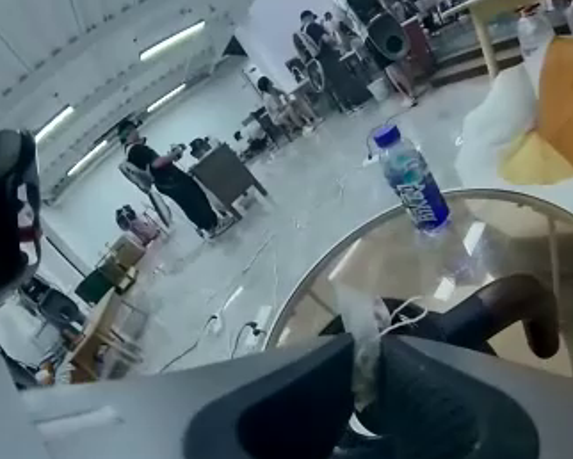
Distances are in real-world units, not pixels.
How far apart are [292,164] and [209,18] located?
3.061m

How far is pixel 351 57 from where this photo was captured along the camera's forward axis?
10.895 feet

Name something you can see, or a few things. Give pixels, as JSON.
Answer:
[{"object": "tea bag", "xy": [355, 326]}]

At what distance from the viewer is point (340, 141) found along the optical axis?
2.896 meters

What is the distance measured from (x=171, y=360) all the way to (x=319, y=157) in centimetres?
231.6

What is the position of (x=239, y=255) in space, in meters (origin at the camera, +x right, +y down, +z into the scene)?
(-0.390, 0.212, 2.291)

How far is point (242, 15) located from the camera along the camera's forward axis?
4.005 m

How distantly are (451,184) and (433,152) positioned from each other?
42.4cm

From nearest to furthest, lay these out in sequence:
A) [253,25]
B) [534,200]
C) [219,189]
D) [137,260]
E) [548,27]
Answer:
[534,200]
[548,27]
[219,189]
[253,25]
[137,260]

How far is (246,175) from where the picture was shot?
10.010 feet

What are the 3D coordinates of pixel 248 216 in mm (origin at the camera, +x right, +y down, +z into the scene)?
(-408, -139, 2940)

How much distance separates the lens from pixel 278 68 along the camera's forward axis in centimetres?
437.4

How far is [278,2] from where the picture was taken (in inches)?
153.67

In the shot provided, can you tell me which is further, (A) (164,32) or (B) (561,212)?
(A) (164,32)

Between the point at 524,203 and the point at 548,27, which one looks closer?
the point at 524,203

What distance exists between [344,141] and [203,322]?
7.267 feet

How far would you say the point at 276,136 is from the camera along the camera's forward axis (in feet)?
15.506

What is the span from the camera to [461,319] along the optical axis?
11.8cm
